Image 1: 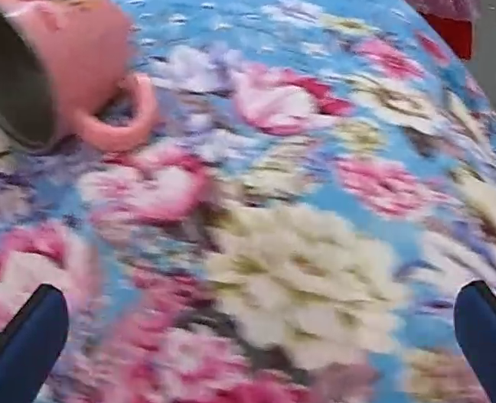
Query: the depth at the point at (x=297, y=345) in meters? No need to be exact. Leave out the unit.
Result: 0.14
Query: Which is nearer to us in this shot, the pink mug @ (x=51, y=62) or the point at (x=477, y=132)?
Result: pink mug @ (x=51, y=62)
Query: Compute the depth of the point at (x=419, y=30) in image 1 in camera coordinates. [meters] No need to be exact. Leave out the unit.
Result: 0.29
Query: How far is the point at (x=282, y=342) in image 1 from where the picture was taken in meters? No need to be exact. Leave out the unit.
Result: 0.14
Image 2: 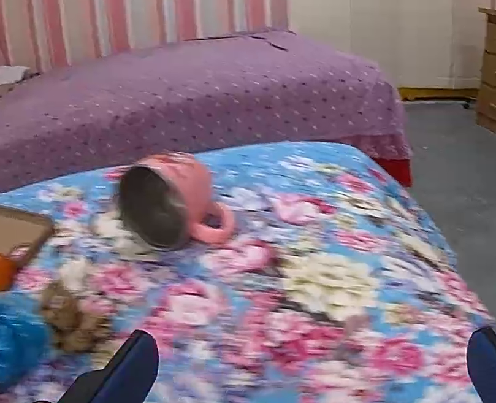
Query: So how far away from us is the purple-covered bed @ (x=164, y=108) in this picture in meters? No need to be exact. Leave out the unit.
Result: 0.94
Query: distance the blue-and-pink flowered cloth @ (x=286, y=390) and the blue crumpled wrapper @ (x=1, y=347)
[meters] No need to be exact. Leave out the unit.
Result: 0.17
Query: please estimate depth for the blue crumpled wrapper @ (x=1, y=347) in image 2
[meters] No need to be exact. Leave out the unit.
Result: 0.18
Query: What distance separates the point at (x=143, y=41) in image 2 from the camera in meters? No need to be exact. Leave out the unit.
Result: 2.62
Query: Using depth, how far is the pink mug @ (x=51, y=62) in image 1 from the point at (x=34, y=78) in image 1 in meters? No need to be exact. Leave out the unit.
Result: 0.05
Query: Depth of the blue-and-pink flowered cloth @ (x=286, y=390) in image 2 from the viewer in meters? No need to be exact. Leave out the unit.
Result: 0.19
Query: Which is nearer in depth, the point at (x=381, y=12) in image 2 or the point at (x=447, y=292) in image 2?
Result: point at (x=447, y=292) in image 2
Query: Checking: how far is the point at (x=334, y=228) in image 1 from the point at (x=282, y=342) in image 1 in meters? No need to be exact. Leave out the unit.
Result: 0.05
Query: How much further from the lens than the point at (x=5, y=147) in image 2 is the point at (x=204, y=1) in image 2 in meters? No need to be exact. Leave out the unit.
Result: 1.63
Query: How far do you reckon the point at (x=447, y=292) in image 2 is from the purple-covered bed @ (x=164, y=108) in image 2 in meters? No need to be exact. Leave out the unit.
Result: 0.85
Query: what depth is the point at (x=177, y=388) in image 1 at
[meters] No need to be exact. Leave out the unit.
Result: 0.14
